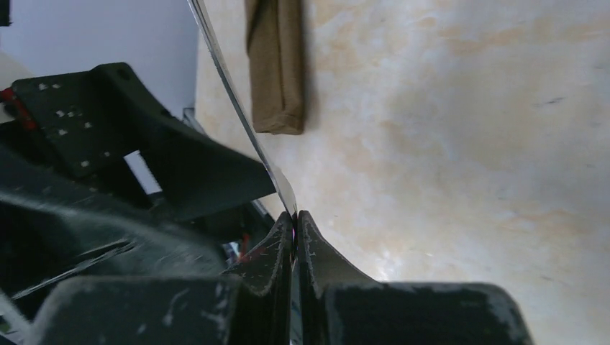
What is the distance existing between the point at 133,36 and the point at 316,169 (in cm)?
44.0

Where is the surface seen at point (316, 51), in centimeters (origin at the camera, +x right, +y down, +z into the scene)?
(1.0, -11.3, 28.4)

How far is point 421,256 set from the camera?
0.22m

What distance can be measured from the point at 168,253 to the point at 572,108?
0.18 meters

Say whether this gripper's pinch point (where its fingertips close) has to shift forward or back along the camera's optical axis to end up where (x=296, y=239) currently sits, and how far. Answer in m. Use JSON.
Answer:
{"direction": "back", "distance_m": 0.038}

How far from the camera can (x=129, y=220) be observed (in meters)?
0.11

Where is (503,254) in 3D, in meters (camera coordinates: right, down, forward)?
(0.112, 0.045, 0.174)

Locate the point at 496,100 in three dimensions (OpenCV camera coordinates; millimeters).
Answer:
(104, -40, 167)

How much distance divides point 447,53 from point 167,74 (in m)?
0.54

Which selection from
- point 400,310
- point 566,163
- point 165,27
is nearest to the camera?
point 400,310

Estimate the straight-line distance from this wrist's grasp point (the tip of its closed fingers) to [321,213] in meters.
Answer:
0.16

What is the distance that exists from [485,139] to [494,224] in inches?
1.92

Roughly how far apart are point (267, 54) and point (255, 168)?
0.19m

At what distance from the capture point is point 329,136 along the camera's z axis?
0.933ft

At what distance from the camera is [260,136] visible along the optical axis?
1.286 feet

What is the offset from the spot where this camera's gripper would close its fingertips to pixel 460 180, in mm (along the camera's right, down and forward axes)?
(99, -17, 41)

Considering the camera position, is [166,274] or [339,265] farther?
[166,274]

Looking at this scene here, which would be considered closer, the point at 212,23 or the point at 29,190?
the point at 29,190

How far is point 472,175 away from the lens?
0.601ft

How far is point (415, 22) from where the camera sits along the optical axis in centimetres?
20.0

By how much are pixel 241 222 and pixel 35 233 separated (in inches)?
12.52

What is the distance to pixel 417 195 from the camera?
216mm

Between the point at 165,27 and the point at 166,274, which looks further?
the point at 165,27

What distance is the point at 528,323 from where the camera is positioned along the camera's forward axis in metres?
0.17

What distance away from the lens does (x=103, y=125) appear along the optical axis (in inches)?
6.65

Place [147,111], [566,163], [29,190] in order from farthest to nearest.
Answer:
[147,111]
[566,163]
[29,190]

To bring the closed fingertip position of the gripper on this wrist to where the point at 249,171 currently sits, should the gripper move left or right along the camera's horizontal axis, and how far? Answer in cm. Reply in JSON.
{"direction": "left", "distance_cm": 2.6}
